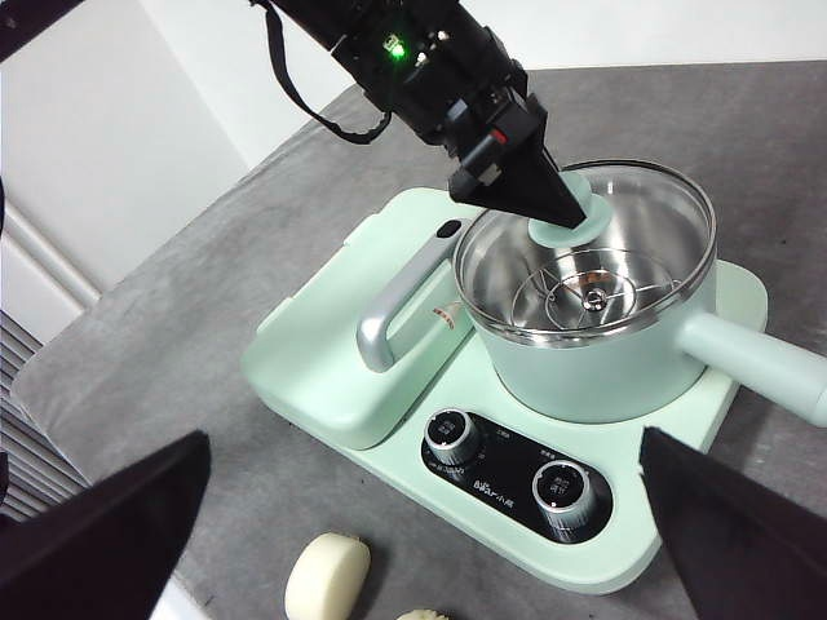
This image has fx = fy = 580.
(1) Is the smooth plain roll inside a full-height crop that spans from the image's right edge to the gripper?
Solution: no
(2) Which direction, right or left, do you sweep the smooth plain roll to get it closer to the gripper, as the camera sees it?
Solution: right
